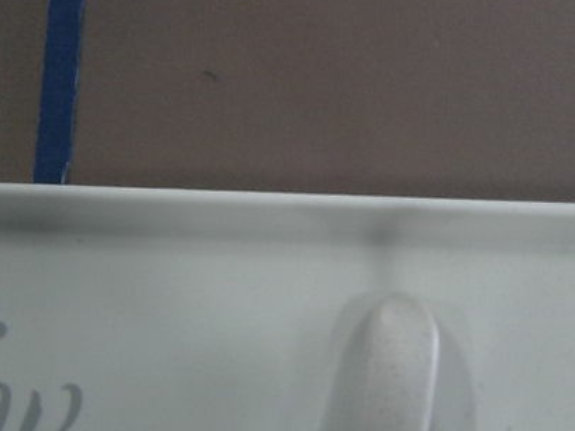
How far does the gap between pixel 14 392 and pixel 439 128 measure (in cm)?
12.8

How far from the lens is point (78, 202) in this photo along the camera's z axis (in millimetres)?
165

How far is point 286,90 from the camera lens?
0.579 feet

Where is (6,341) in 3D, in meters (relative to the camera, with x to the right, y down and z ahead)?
(-0.071, 0.032, 0.168)

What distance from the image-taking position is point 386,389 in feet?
0.538

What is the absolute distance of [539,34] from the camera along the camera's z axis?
176mm

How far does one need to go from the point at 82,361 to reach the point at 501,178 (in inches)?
4.63

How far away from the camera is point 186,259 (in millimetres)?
169

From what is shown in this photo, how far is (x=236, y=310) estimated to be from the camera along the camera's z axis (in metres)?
0.168

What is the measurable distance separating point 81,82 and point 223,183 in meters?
0.048

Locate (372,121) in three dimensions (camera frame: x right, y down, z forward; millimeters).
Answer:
(23, -25, 175)

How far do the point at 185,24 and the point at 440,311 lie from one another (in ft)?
0.337

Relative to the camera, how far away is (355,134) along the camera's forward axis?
0.175m

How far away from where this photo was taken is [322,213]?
16.6 centimetres

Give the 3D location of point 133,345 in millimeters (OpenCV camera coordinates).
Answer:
(-39, 33, 167)

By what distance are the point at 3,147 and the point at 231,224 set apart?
6.6cm

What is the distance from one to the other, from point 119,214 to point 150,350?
0.035 m

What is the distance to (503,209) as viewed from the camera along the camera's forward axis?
16.1 centimetres
